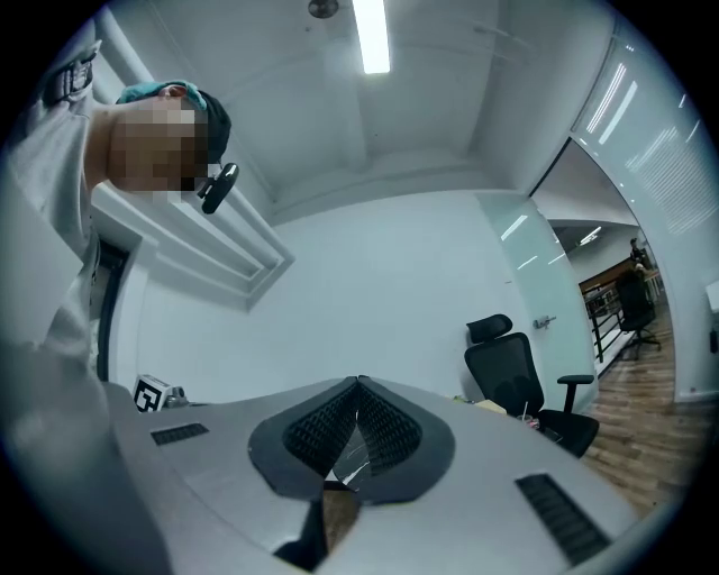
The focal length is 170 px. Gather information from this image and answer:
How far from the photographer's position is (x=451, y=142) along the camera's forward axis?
1.797m

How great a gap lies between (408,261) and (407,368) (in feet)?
2.736

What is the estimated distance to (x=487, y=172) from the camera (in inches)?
72.69

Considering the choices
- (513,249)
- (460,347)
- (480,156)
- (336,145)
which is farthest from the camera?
(480,156)

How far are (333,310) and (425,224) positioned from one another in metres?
1.128

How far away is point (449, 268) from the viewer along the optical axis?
129.9 cm

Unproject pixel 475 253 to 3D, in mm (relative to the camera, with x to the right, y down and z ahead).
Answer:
(1007, -333, 1314)

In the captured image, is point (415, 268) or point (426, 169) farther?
point (426, 169)

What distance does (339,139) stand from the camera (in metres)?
1.602

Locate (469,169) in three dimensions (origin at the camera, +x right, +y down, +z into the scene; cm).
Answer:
(153.5, -174.0, 187.4)

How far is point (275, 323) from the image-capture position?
1.326m

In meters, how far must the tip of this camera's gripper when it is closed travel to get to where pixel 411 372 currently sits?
1.177

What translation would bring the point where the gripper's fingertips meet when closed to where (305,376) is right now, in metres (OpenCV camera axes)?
(-0.415, 0.593, 1.064)

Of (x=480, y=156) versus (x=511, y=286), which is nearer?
(x=511, y=286)

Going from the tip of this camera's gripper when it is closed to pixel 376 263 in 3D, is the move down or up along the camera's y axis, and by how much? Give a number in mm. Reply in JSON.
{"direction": "up", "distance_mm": 281}

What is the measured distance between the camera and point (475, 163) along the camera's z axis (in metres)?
1.839

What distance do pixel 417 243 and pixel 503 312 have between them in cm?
92.9

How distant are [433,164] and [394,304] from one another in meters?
2.025

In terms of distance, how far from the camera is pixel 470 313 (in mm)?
1171

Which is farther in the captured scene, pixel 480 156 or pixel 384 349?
pixel 480 156

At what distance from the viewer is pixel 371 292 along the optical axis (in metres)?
1.313

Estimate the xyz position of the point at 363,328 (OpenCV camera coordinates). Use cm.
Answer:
(1.7, 27.7, 123.6)

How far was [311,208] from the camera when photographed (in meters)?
1.867

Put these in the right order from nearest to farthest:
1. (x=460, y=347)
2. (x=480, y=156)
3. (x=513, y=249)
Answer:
(x=460, y=347)
(x=513, y=249)
(x=480, y=156)

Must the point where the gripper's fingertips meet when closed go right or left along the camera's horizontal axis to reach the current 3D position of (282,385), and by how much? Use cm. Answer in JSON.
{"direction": "left", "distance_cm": 60.6}

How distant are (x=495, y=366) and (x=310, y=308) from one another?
1.381 meters

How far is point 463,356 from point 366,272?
38.64 inches
